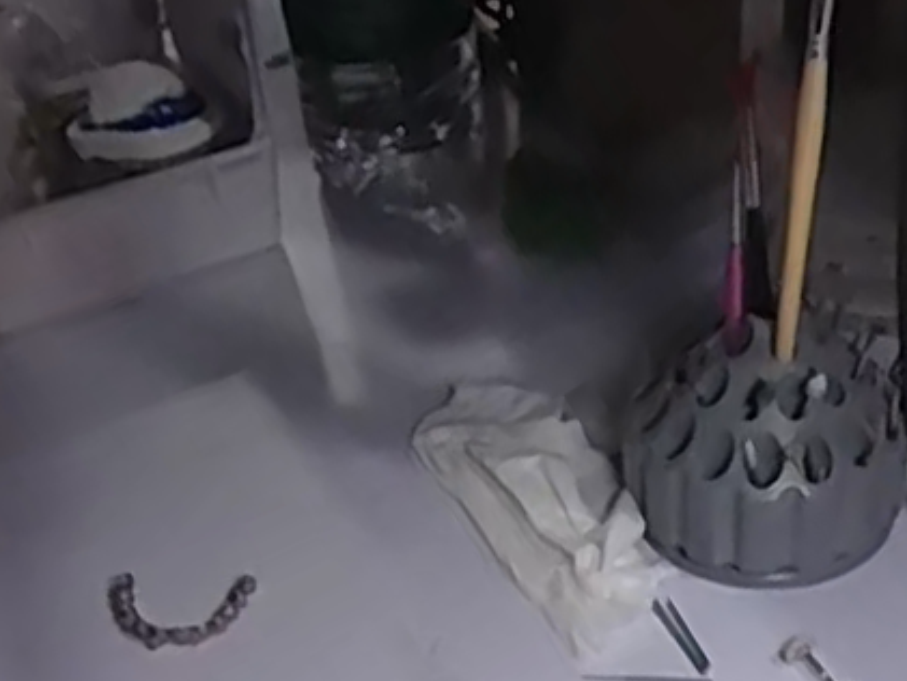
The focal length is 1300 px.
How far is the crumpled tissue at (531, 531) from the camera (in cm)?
51.2
